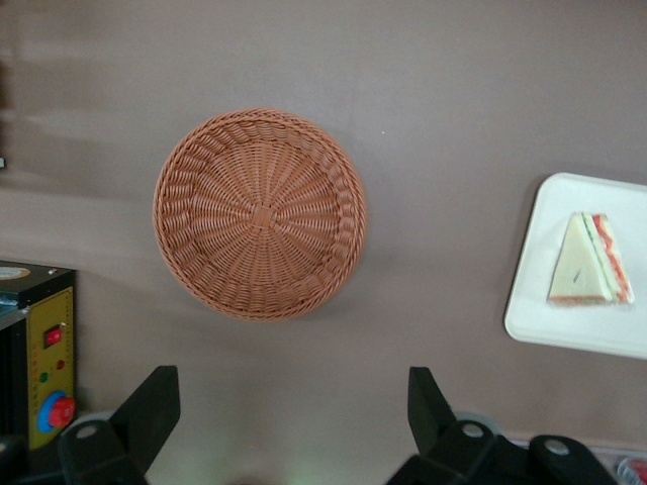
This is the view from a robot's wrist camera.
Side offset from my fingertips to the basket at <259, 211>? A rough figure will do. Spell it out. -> three inches to the left
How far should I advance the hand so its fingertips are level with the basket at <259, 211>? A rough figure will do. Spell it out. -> seventeen inches
